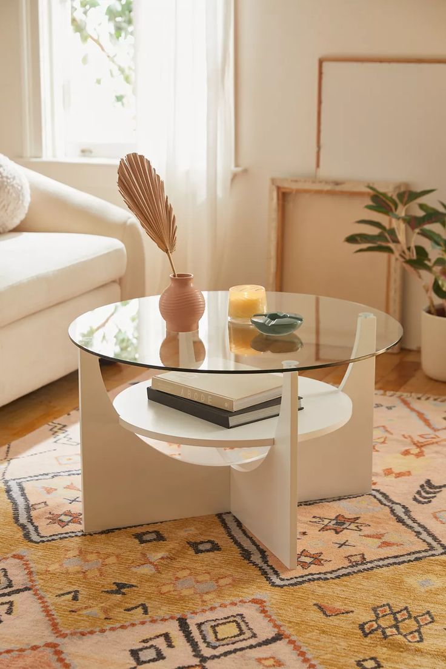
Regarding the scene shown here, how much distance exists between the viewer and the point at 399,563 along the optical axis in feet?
5.52

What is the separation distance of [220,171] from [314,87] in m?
0.51

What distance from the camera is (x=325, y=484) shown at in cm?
197

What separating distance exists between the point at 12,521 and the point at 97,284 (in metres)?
1.18

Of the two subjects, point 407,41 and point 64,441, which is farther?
point 407,41

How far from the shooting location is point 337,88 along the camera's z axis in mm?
3287

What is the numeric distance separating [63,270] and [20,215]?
0.50 metres

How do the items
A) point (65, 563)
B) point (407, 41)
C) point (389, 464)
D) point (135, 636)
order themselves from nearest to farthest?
point (135, 636) < point (65, 563) < point (389, 464) < point (407, 41)

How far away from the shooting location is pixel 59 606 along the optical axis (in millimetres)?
1516

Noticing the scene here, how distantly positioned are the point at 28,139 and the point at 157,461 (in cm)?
229

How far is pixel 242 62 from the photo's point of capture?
11.3ft

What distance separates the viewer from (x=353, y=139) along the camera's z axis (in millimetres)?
3305

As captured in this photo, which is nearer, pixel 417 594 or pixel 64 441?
pixel 417 594

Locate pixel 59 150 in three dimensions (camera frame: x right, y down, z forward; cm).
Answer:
(-74, -83, 376)

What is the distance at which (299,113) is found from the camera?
339cm

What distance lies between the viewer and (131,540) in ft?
5.84

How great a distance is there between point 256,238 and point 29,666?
2481 mm

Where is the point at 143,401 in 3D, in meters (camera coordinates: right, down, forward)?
(-0.18, 0.15, 1.88)

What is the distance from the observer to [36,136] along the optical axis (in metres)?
3.70

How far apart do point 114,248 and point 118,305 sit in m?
0.87

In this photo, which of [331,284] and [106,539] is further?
[331,284]

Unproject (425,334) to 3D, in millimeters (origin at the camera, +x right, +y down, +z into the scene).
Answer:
(722, 0, 2953)

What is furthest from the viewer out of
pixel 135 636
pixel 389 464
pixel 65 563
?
pixel 389 464
